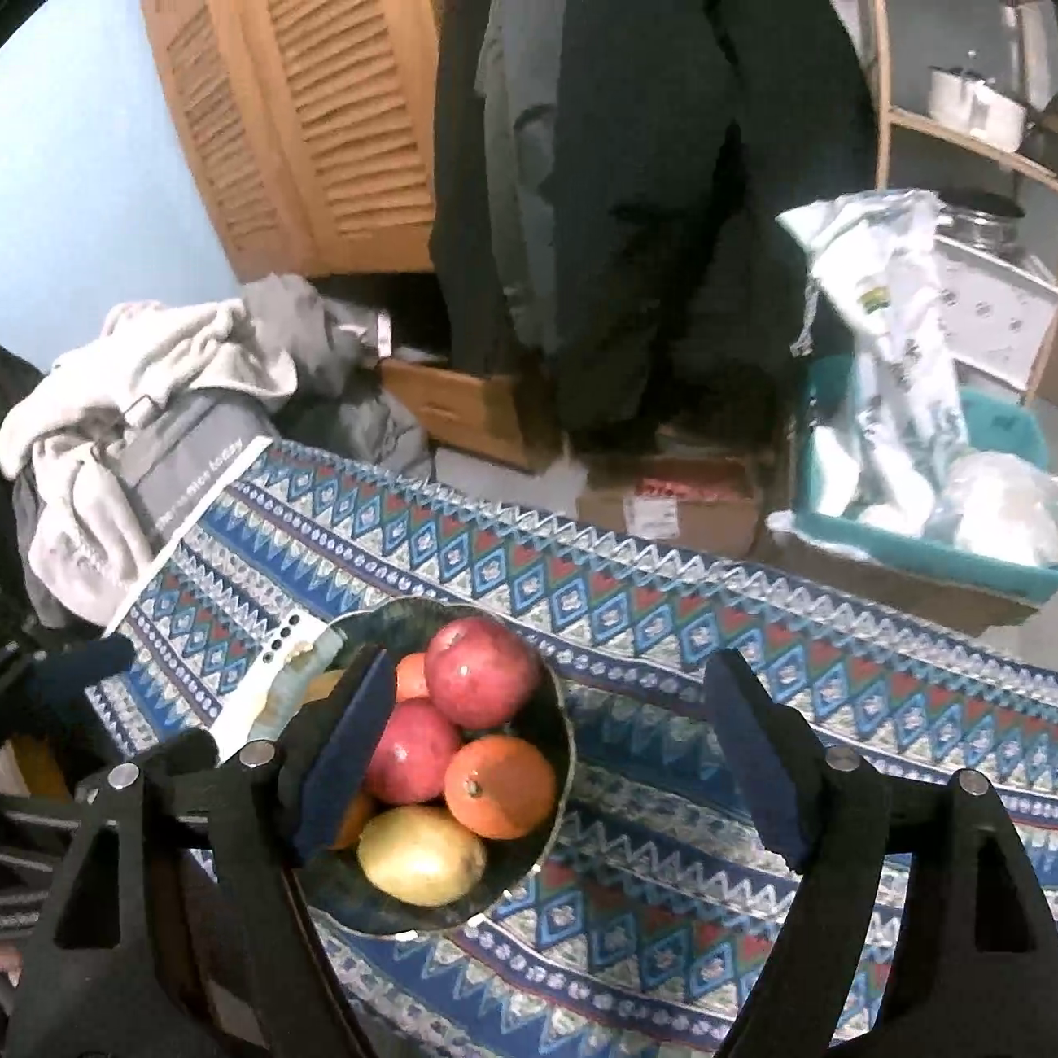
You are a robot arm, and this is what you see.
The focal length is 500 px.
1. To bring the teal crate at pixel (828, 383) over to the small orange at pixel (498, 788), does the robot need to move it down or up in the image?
down
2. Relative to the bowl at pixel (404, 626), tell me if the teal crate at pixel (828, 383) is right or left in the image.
right
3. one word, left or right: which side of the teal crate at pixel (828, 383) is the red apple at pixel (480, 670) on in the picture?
left
